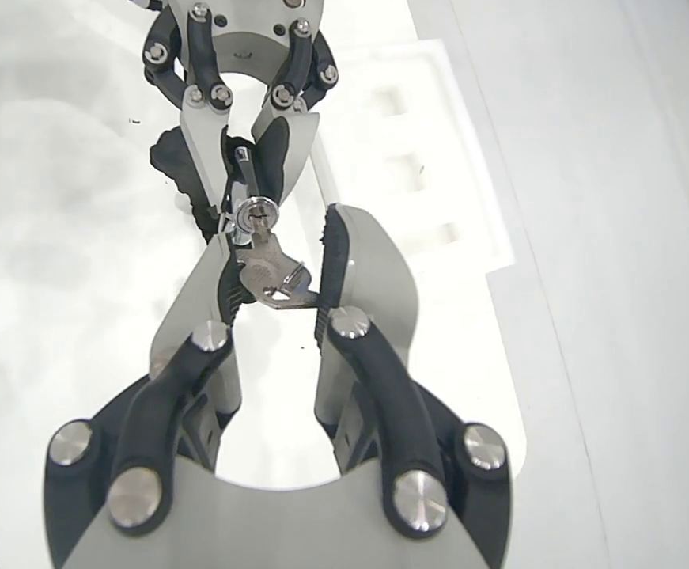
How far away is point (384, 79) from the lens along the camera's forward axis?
17.55 inches

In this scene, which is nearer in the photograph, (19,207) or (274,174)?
(274,174)

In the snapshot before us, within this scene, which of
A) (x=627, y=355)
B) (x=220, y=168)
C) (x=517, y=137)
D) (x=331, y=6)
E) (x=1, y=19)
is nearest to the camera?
(x=220, y=168)

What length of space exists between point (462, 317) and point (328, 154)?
0.890ft

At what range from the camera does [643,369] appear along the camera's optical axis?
1.518 metres

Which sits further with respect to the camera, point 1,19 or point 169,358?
point 1,19

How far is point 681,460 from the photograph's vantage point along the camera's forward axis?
1.594 metres

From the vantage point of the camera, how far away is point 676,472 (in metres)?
1.582

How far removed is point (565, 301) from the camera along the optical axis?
1.384 meters

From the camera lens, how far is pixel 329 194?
426 mm

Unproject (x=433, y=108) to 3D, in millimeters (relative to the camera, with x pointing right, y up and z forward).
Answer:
(111, 221, 467)

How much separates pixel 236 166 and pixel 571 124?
5.342 feet

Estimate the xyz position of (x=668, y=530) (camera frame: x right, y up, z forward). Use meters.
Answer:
(1.216, -0.926, 1.556)

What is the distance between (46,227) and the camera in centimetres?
34.4

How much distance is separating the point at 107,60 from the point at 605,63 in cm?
185.6

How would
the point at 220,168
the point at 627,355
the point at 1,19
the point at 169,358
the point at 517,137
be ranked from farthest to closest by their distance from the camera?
the point at 627,355, the point at 517,137, the point at 1,19, the point at 220,168, the point at 169,358

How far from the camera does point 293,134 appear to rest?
0.162 meters

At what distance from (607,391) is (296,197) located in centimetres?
147.3

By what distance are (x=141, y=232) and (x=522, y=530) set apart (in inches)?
57.07

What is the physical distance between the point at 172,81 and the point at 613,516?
186.3cm

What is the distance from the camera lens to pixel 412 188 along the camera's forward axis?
1.519 feet

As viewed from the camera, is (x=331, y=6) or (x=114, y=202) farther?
(x=331, y=6)

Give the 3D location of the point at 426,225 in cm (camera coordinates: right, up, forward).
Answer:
(9.5, 7.2, 46.5)
